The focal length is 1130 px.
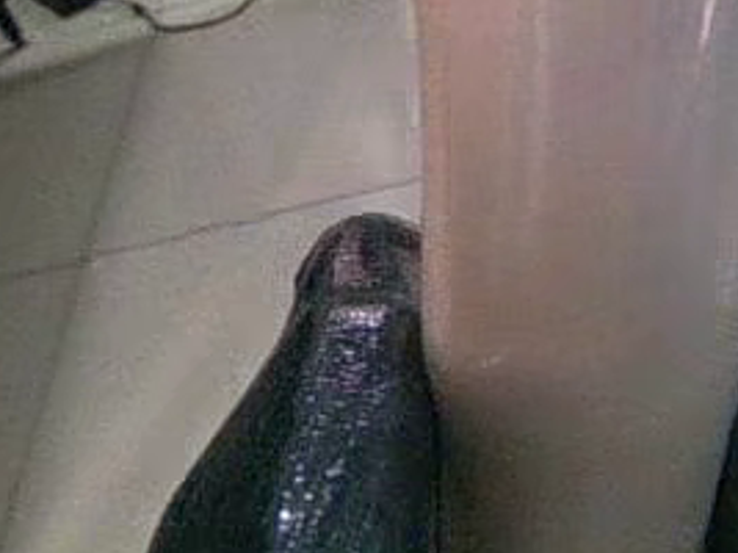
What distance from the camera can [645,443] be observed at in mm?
65

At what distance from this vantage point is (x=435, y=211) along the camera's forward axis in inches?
2.57

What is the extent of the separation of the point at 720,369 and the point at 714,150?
0.015 metres

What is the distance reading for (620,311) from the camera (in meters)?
0.060

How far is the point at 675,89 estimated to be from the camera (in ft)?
0.176

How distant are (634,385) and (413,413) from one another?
12 millimetres

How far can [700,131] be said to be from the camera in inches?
2.16

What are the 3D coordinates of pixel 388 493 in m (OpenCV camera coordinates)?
(0.001, 0.011, 0.060)

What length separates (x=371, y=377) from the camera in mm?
65

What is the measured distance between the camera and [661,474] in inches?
2.65

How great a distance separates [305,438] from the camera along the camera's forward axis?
6.2cm

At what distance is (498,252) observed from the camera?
0.061 m

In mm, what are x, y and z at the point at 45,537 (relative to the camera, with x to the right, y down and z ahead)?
(-253, 204, 934)

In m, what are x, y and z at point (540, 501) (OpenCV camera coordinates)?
(0.011, 0.014, 0.069)
